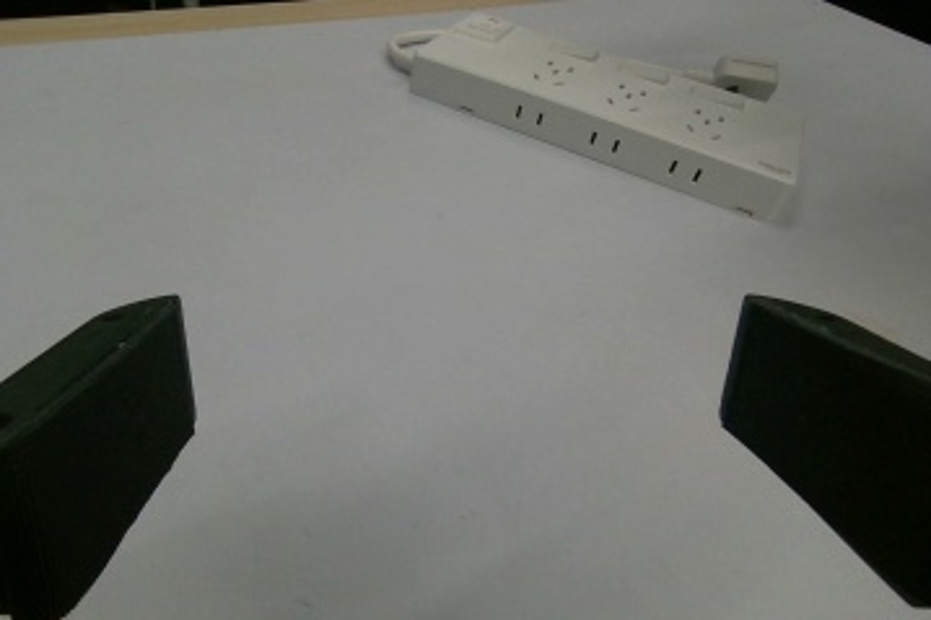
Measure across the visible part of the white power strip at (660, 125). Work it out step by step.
Actual span ≈ 25.4 cm
Edges: (410, 39), (797, 173)
Span in the image = √((797 − 410)² + (173 − 39)²) = 410 px
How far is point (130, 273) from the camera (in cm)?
21.4
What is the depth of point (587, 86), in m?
0.317
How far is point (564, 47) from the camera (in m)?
0.350
